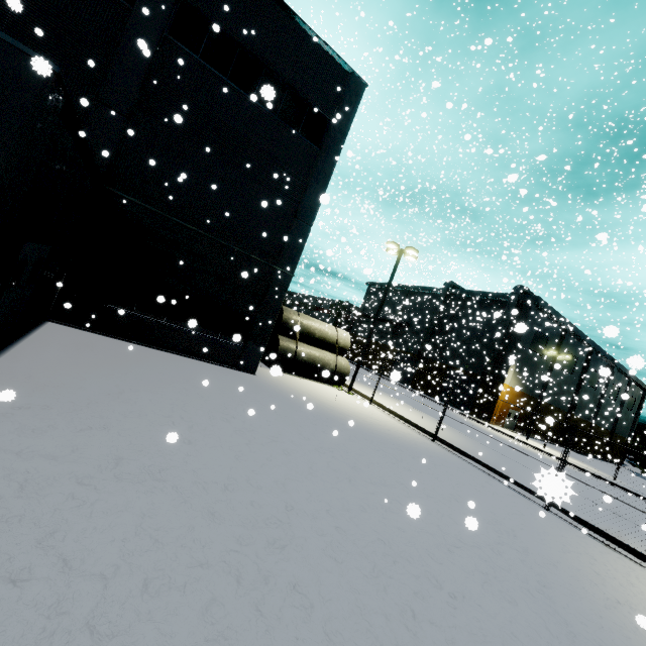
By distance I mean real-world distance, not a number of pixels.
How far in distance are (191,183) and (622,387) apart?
7618cm

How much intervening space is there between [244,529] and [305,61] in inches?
688

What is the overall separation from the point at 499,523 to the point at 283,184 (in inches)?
574

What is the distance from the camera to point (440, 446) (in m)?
15.1

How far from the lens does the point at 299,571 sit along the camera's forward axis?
4.10 metres

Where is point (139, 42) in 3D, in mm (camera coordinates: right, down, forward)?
(-3392, -5186, 5980)

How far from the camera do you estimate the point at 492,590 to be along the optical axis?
5.29m

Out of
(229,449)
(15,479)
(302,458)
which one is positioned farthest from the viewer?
(302,458)

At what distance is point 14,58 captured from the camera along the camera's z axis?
13.9 ft

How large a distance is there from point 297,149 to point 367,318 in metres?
46.6

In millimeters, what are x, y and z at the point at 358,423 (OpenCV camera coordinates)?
(1499, 4203, 13516)

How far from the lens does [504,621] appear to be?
15.3 ft

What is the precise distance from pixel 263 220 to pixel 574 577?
49.1 ft

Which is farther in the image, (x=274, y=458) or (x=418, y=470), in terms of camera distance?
(x=418, y=470)

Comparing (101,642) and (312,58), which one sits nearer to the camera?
(101,642)

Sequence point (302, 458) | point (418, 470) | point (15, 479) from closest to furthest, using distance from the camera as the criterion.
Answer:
point (15, 479), point (302, 458), point (418, 470)

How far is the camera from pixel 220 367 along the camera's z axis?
14031 millimetres

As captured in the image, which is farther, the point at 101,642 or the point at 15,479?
the point at 15,479

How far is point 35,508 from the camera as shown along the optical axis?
3574 millimetres

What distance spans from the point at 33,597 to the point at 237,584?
71.7 inches

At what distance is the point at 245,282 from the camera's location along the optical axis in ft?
47.8

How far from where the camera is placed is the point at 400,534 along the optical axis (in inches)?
234

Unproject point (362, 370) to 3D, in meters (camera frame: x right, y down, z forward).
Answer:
(6.09, 7.32, 49.34)
